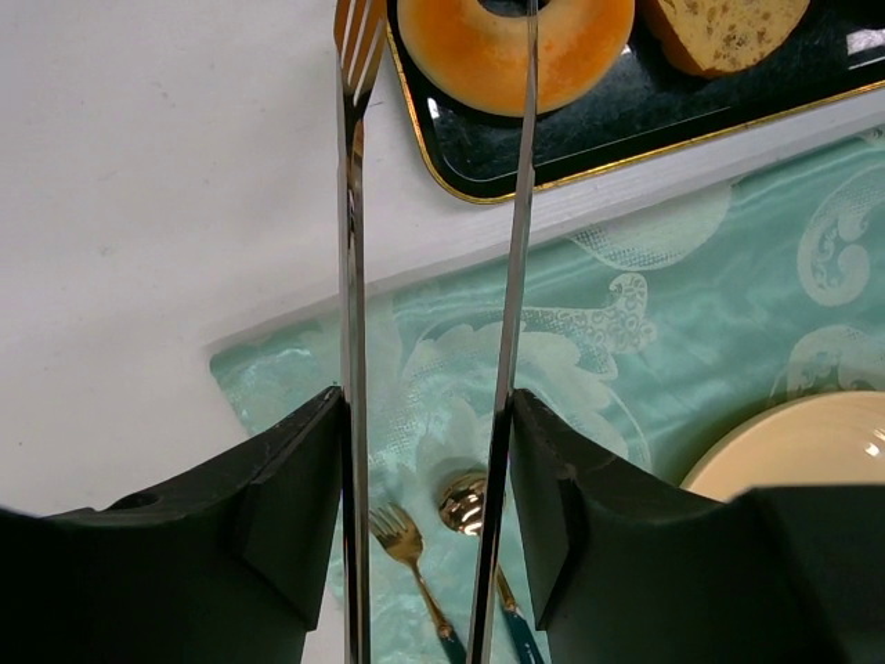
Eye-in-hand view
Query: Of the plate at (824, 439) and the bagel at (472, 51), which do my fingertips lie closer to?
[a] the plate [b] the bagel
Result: [b]
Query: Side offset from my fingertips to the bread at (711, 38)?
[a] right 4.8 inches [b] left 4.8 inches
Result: [a]
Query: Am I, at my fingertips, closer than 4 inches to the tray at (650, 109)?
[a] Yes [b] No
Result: [b]
